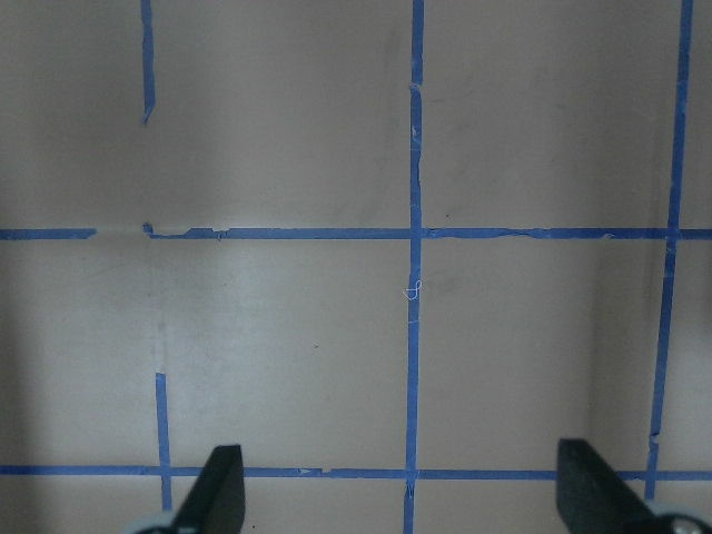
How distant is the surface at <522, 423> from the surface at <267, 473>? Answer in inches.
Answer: around 10.1 in
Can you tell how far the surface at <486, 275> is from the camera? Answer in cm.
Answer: around 48.8 cm
